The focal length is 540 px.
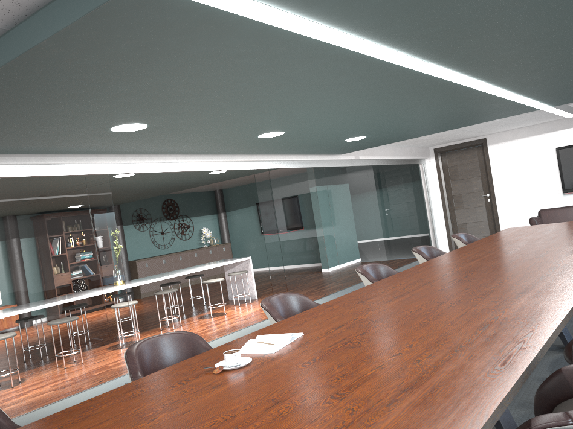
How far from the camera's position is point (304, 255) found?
23.1 ft

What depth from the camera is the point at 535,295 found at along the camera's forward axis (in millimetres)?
2485

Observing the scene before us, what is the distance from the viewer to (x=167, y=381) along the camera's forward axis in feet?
6.61

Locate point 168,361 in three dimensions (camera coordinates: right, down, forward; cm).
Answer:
(-58, 73, 265)

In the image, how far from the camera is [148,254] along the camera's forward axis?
40.2 feet

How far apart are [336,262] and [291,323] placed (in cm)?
494

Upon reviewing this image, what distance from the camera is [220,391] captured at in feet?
5.86

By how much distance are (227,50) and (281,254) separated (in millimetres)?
4450

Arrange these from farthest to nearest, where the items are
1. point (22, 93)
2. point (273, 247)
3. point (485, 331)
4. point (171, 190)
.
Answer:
point (171, 190)
point (273, 247)
point (22, 93)
point (485, 331)

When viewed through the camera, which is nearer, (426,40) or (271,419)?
(271,419)

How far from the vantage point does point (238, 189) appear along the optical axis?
1383 centimetres

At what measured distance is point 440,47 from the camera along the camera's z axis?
114 inches

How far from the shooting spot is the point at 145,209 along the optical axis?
1233cm

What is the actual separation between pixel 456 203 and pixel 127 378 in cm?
766

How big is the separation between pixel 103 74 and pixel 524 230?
4883 millimetres

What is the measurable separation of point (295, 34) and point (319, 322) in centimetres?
137

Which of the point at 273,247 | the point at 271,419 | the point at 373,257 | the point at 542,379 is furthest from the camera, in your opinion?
the point at 373,257

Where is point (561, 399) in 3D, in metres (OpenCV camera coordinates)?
(0.88, 0.59, 1.70)

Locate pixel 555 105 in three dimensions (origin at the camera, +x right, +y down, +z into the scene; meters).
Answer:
(3.04, -1.23, 6.01)

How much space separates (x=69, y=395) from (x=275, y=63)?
3.20 metres

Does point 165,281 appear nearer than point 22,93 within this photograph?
No

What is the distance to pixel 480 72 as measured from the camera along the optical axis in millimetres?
3690
